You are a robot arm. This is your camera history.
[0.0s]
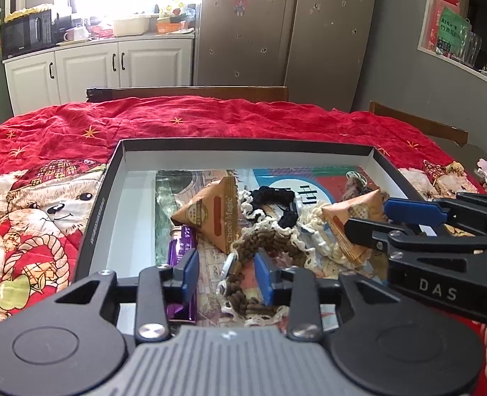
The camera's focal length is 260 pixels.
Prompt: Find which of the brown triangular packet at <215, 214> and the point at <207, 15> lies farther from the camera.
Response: point at <207, 15>

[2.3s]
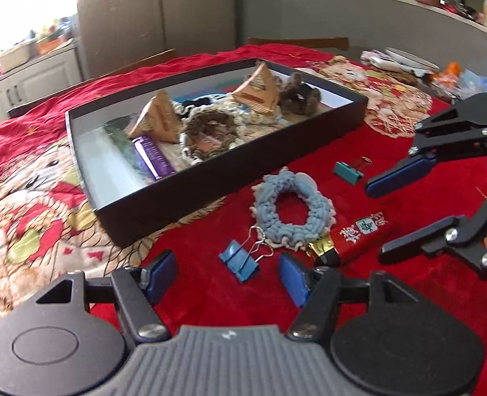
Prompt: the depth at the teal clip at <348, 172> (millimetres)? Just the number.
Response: 228

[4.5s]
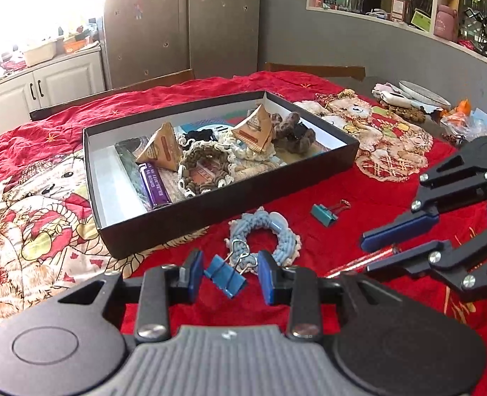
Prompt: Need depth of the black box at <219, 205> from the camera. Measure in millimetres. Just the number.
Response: 239

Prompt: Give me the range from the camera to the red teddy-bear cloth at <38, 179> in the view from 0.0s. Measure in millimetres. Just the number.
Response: 241

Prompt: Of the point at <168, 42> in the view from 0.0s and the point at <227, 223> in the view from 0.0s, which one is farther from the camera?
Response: point at <168, 42> in the view from 0.0s

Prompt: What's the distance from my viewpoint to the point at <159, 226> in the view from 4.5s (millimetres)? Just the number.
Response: 214

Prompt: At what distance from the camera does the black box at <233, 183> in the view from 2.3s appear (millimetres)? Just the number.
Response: 210

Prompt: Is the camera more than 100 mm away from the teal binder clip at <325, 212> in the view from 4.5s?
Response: yes

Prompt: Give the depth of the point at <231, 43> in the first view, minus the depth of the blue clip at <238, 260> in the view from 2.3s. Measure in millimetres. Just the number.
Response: 918

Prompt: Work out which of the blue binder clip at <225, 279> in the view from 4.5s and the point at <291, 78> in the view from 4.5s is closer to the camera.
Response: blue binder clip at <225, 279> in the view from 4.5s

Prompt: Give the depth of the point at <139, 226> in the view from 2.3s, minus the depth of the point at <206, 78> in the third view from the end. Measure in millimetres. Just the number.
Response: -1003

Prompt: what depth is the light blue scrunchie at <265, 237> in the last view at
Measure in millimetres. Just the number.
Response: 240

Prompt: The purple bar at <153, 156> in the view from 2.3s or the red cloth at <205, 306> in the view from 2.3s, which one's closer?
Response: red cloth

